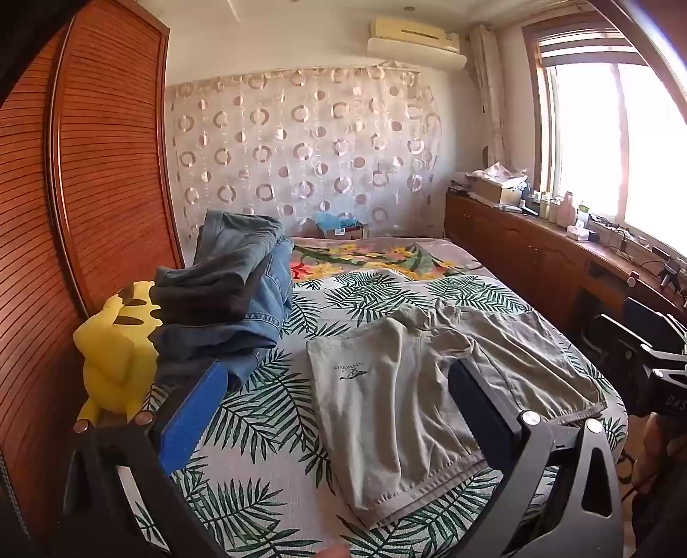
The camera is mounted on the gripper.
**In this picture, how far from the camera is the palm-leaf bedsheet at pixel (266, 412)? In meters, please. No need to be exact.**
0.28 m

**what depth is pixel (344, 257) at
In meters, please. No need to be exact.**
1.38 m

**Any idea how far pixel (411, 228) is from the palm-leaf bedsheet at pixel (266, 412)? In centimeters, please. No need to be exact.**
217 cm

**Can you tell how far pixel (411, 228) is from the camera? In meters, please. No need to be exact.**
2.21 m

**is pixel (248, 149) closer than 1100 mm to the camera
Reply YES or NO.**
NO

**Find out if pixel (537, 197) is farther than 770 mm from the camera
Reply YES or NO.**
YES

